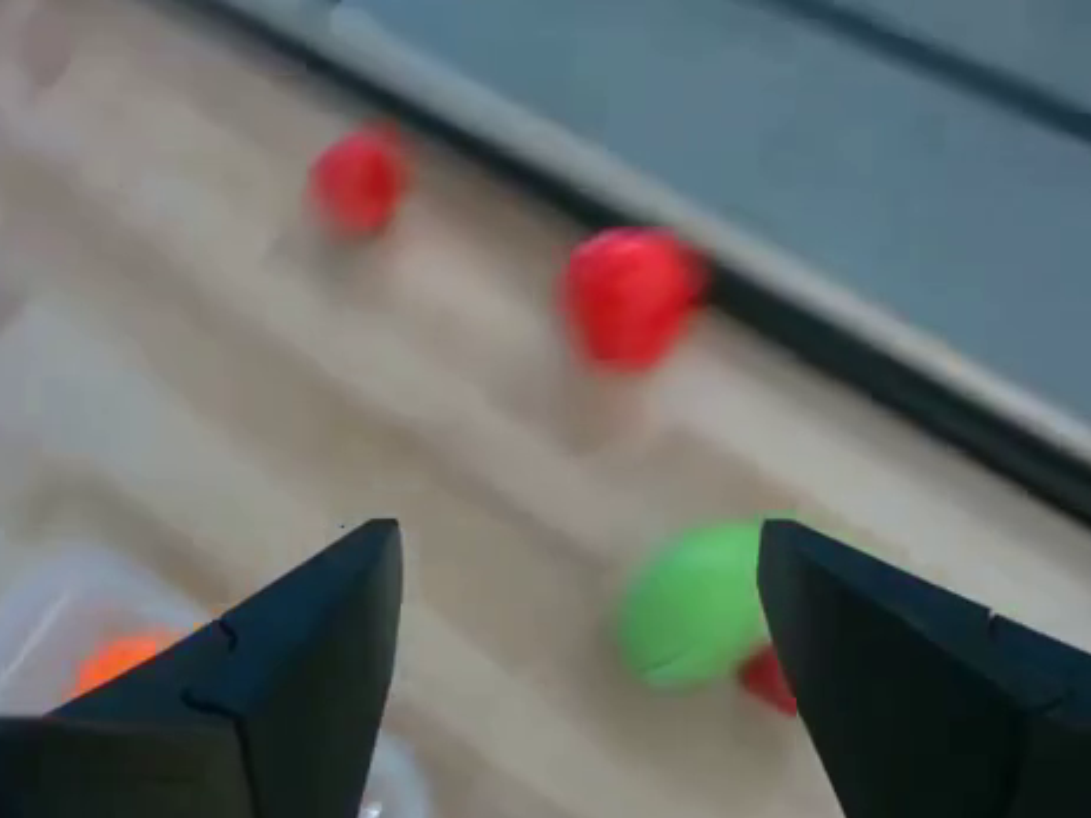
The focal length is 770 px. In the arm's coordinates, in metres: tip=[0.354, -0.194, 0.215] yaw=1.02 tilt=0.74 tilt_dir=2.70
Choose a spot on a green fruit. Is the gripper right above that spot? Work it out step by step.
Green fruit: at (691, 628)
Going straight down, the gripper lands at: (608, 668)
Error right in the image ≈ 0.030 m
Error up in the image ≈ 0.012 m
Image right, in the arm's axes = (cos(yaw), sin(yaw)) = (cos(1.02), sin(1.02)) = (0.523, 0.852)
Image up, in the arm's axes = (-sin(yaw), cos(yaw)) = (-0.852, 0.523)
Move = error right * image right + error up * image up = 0.030 * (0.523, 0.852) + 0.012 * (-0.852, 0.523) = (0.005, 0.032) m
New position = tip + move = (0.354, -0.194) + (0.005, 0.032) = (0.359, -0.162) m
Length of the move = sqrt(0.005^2 + 0.032^2) = 0.032 m
Lined up (within 0.02 m)? 0.032 >= 0.02, so no
